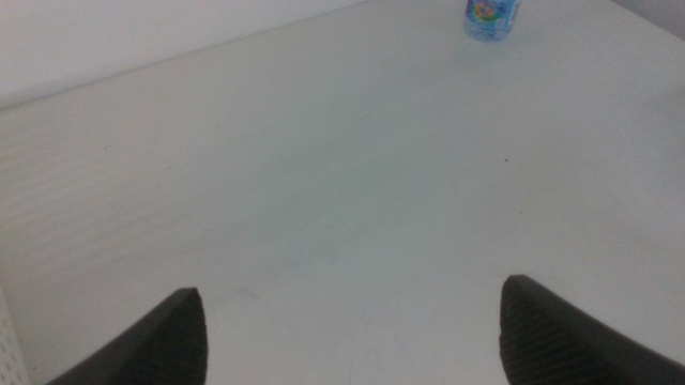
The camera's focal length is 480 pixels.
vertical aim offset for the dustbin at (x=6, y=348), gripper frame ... Down 17 cm.
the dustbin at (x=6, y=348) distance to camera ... 36 cm.
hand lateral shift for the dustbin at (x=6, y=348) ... Left 26 cm.
